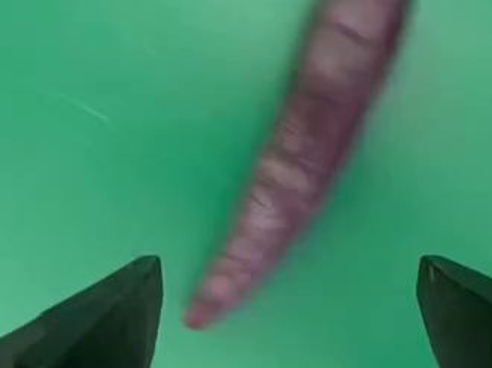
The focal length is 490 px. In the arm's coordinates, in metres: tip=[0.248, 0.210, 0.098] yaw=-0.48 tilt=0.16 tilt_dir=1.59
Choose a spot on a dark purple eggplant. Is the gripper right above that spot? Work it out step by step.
Dark purple eggplant: at (312, 136)
Spot straight below the gripper: (293, 198)
Error right in the picture ≈ 0.006 m
Error up in the picture ≈ 0.025 m
Picture right, in the arm's axes = (cos(yaw), sin(yaw)) = (cos(-0.48), sin(-0.48)) = (0.887, -0.462)
Picture up, in the arm's axes = (-sin(yaw), cos(yaw)) = (0.462, 0.887)
Move = error right * picture right + error up * picture up = 0.006 * (0.887, -0.462) + 0.025 * (0.462, 0.887) = (0.017, 0.019) m
Goal = tip + move = (0.248, 0.210) + (0.017, 0.019) = (0.265, 0.229) m
Length of the move = sqrt(0.017^2 + 0.019^2) = 0.025 m
Lined up (within 0.02 m)? 0.025 >= 0.02, so no
